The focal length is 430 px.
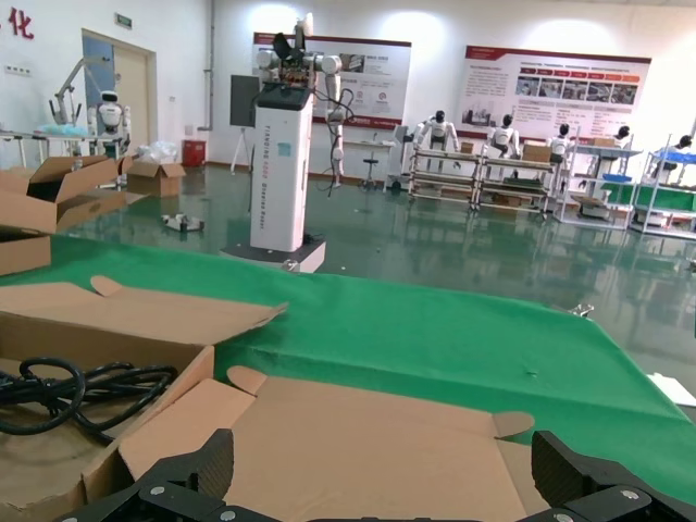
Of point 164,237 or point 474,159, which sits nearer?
point 164,237

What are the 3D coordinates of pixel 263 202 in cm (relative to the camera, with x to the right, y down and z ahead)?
(-52.5, -36.9, 258.7)

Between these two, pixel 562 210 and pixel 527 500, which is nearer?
pixel 527 500

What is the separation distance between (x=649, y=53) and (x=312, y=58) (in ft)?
18.536

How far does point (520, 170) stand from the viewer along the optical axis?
6226 millimetres

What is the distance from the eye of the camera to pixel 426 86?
645.7cm

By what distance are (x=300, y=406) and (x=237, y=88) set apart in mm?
7169

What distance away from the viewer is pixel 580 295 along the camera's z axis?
133.07 inches

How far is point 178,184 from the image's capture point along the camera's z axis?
5717 millimetres

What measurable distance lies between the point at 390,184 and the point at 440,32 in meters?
2.333

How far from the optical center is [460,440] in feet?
1.255

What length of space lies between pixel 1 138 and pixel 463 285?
4537mm

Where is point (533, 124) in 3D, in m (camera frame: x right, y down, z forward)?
(2.715, -2.064, 6.283)

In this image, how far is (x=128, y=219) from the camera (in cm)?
419.3

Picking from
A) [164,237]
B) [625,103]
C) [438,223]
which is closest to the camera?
[164,237]

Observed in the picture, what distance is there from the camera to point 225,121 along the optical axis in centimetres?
716.5

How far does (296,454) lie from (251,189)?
237.0 centimetres

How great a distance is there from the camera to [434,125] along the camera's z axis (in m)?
6.372

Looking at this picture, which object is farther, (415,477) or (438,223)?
(438,223)

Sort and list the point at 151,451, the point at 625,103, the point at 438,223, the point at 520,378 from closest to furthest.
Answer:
the point at 151,451
the point at 520,378
the point at 438,223
the point at 625,103

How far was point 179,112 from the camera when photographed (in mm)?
6731

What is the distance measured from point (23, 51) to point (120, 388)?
5.874m

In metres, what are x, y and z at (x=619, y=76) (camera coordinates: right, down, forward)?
(3.766, -2.619, 5.897)
